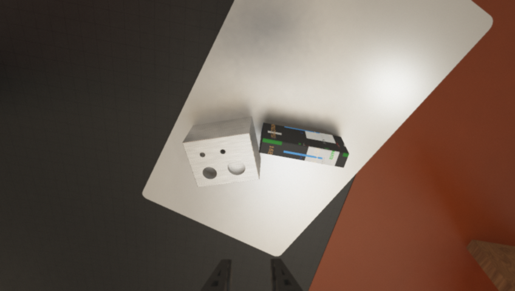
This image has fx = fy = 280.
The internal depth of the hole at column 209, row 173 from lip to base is 13 mm.
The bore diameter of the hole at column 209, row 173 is 17 mm.
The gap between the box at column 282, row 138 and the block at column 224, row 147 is 5 mm.
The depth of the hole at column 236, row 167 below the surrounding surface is 5 mm.
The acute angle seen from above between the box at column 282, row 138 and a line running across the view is 10 degrees.
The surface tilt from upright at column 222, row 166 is 90 degrees.
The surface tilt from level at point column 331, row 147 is 89 degrees.
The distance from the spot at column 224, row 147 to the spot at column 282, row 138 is 64 mm.
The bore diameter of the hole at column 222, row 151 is 6 mm.
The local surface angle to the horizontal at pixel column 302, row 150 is 0 degrees.
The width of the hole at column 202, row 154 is 6 mm.
